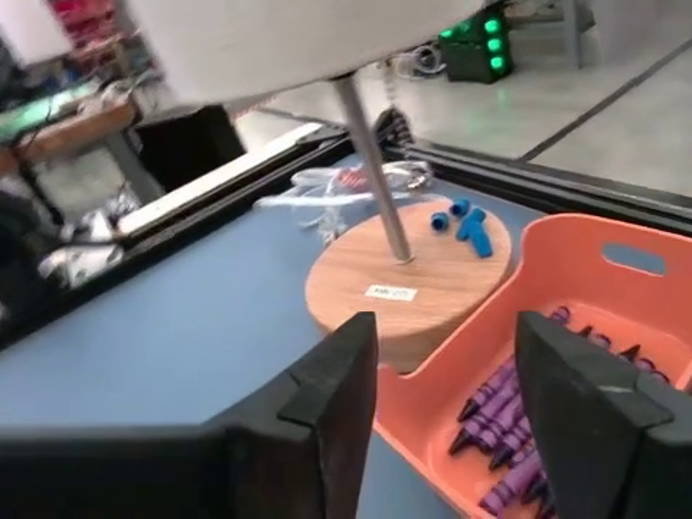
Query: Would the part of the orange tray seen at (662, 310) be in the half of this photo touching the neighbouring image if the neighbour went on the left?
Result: no
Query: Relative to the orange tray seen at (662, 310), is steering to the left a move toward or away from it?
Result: away from
